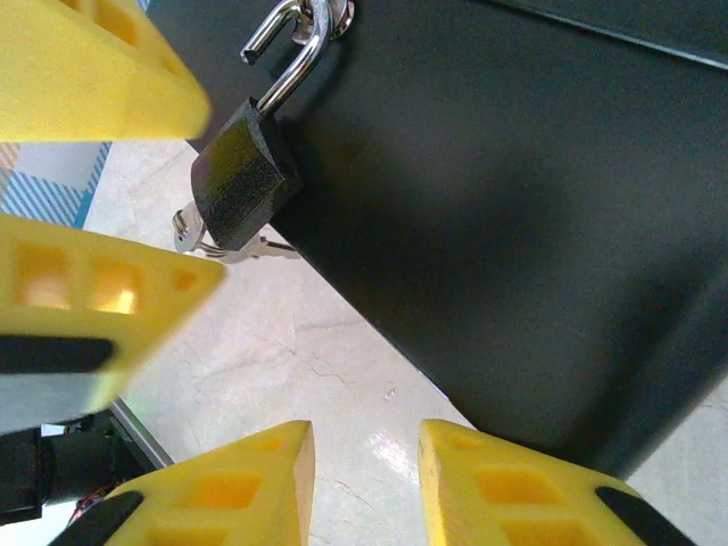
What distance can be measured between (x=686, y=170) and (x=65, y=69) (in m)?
0.123

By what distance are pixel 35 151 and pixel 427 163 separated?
0.666m

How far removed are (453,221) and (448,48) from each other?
4.1 cm

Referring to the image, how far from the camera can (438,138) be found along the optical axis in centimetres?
9.9

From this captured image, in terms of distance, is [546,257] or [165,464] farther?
[165,464]

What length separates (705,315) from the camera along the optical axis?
0.222ft

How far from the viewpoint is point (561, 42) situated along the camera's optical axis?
0.284 ft

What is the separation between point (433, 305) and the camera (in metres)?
0.094

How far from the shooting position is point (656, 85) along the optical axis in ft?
0.248

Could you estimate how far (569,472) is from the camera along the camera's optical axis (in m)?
0.066

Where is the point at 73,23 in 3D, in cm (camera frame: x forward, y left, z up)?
(8.9, 5.7, 5.1)

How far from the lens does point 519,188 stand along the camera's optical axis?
0.087m

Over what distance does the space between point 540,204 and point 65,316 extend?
0.277 ft

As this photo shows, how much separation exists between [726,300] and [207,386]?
391mm

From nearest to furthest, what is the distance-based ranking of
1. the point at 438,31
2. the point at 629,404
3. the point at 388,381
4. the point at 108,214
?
the point at 629,404
the point at 438,31
the point at 388,381
the point at 108,214

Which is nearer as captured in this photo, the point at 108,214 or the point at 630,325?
the point at 630,325

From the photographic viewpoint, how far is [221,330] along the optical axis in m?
0.397

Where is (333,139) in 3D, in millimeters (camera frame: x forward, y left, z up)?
(118, 7, 36)

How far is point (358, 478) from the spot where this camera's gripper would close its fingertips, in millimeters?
223

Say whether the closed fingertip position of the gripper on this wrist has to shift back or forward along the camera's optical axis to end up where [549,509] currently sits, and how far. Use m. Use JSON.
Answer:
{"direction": "back", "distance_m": 0.035}

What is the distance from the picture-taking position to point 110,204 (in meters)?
0.560

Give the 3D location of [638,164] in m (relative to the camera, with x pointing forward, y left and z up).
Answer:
(0.076, -0.048, 0.019)

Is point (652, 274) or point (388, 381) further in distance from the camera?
point (388, 381)

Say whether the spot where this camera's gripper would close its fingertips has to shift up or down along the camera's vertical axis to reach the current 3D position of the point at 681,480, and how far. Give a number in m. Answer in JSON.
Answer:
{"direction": "down", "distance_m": 0.057}

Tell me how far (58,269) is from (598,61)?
10.1 centimetres

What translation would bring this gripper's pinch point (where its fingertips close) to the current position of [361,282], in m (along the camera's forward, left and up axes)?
(0.013, 0.001, 0.033)

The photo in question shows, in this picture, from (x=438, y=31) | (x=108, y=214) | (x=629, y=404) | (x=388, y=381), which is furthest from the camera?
(x=108, y=214)
